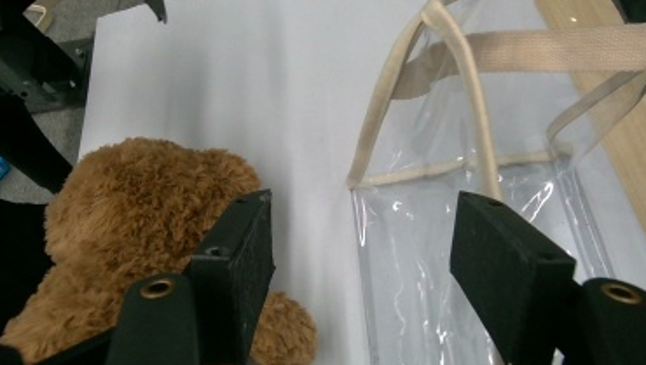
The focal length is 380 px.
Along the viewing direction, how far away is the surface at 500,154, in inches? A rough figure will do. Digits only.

13

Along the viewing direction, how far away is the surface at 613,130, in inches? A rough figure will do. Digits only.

13

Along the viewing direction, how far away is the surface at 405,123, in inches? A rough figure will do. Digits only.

14

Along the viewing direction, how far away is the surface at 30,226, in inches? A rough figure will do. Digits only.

19

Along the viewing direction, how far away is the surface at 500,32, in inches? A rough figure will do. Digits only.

9

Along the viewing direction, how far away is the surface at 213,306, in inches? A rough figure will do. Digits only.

3

